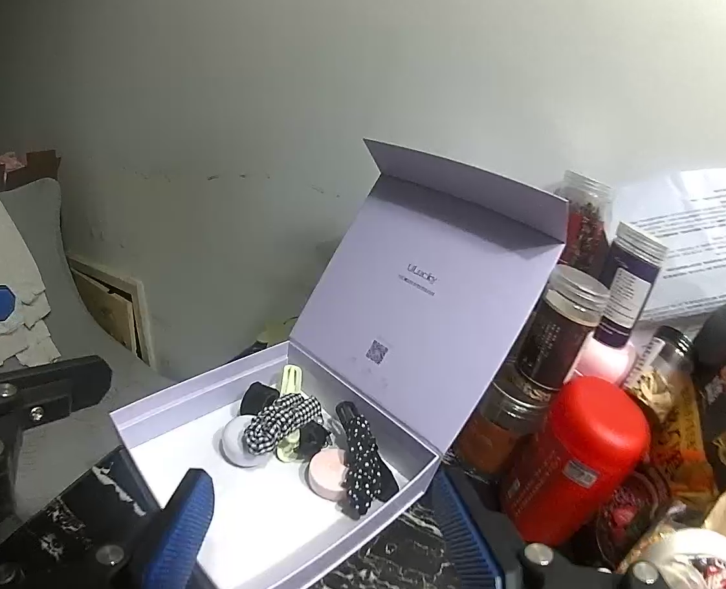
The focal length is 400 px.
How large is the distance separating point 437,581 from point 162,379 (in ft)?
2.601

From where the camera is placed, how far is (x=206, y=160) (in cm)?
64.2

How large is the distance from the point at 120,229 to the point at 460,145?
77.4cm

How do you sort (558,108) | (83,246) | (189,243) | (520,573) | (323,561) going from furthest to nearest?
(83,246) → (189,243) → (558,108) → (323,561) → (520,573)

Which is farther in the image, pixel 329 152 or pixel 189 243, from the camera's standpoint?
pixel 189 243

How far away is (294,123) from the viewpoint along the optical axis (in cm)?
55.3

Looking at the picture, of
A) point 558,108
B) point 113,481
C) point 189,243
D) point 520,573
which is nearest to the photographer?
point 520,573

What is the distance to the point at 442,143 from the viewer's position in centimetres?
47.6

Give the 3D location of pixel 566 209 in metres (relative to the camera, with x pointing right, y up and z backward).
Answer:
(0.168, 0.077, -0.295)

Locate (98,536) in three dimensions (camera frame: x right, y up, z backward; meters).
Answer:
(-0.232, -0.204, -0.243)

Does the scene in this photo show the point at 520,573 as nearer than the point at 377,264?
Yes

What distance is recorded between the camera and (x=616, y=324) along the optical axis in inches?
13.39

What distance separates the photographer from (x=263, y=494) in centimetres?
32.7

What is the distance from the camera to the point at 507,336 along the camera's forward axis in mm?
333

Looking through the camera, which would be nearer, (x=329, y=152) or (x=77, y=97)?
(x=329, y=152)

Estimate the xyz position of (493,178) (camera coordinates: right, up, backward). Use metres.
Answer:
(0.116, 0.106, -0.332)

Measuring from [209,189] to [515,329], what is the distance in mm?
566

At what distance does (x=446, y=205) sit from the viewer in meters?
0.406

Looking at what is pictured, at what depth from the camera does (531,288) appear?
13.18 inches

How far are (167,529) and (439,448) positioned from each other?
302 mm

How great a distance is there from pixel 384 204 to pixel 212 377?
10.61 inches

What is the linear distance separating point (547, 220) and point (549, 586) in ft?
1.052

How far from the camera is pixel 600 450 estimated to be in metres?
0.259
